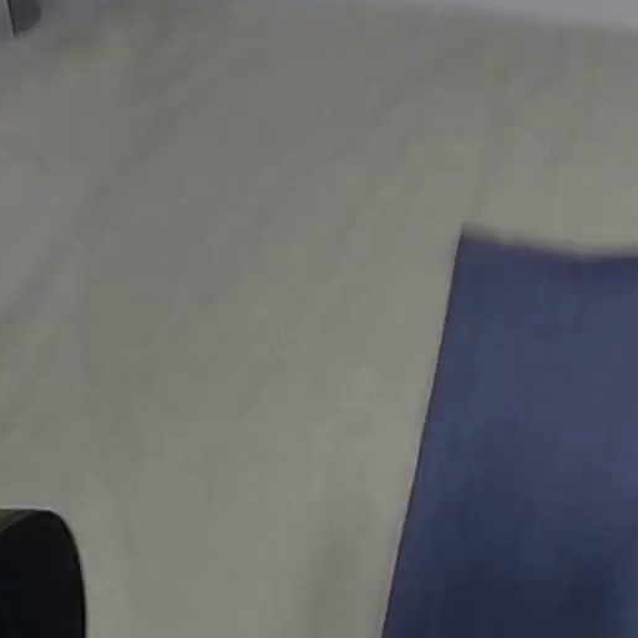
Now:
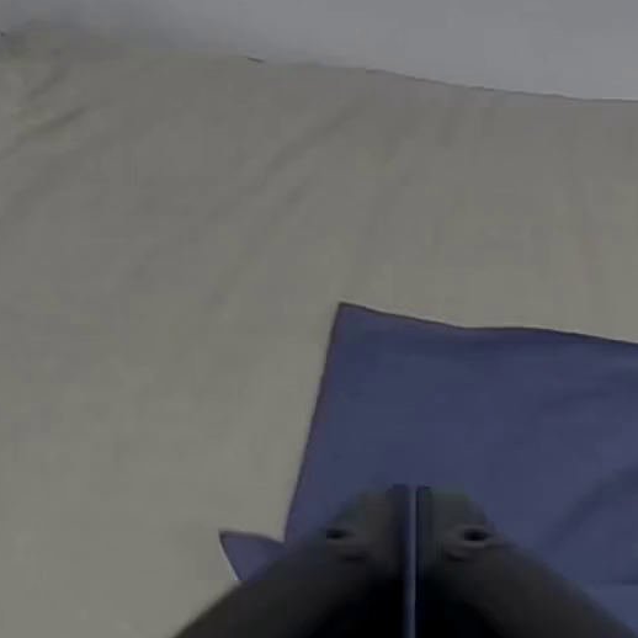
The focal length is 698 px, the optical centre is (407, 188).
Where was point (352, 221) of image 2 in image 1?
[468, 155]
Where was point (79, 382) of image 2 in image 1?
[209, 319]
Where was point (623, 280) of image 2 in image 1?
out of view
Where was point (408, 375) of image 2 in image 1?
[534, 299]
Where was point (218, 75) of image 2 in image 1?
[321, 24]
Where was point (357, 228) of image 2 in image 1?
[474, 162]
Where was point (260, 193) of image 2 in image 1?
[374, 133]
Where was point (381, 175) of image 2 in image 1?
[492, 111]
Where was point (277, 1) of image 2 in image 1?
out of view
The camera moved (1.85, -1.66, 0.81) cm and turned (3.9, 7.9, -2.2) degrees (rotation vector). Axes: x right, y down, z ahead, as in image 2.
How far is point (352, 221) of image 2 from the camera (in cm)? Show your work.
Match in image 1: (468, 155)
Lens distortion: small
Corrected for the turn = (468, 155) rotated by (-3.9, -7.9, 2.2) degrees = (372, 203)
Disparity in x = 372 - 352 = 20 px
Pixels from centre = 372 - 407 = -35 px
Depth = (focal length × move right - pixels from centre × move ahead) / disparity = (698 × 1.85 - (-35) × 0.81) / 20 = (1291.3 - (-28.35)) / 20 = 1319.65 / 20 = 66.0 cm
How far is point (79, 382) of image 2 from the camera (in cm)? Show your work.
Match in image 1: (209, 319)
Lens distortion: too large to triangulate
Depth by eye ≈ 43.2 cm
